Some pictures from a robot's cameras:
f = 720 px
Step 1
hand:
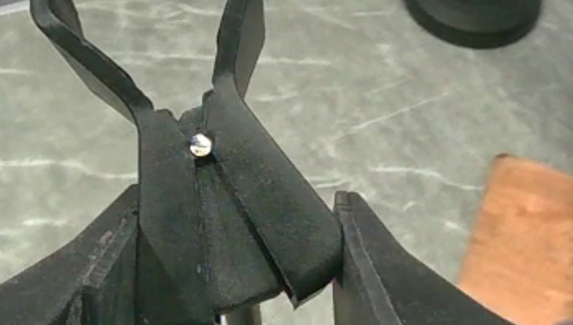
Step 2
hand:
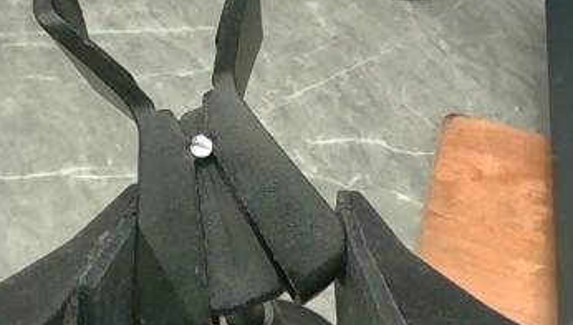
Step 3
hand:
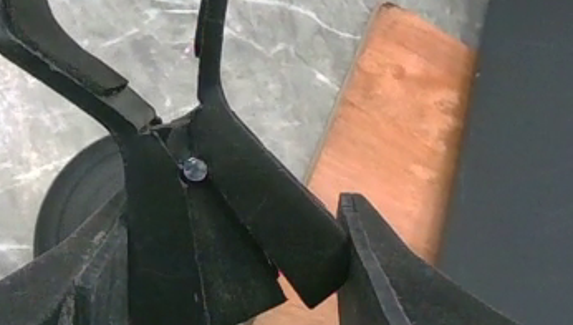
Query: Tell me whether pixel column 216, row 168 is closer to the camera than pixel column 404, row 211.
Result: Yes
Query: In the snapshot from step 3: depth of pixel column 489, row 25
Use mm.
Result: 404 mm
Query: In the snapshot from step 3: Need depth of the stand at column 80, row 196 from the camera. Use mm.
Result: 340 mm
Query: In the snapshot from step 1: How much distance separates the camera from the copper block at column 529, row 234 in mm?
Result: 448 mm
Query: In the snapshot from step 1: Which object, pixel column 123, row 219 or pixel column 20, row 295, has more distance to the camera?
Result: Pixel column 123, row 219
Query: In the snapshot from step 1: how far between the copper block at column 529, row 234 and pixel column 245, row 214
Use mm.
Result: 360 mm
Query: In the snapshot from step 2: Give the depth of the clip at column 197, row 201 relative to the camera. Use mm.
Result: 129 mm
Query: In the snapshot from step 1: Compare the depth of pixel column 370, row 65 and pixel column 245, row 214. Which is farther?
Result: Pixel column 370, row 65
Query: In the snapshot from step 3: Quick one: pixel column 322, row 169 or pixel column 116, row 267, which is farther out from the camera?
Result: Pixel column 322, row 169
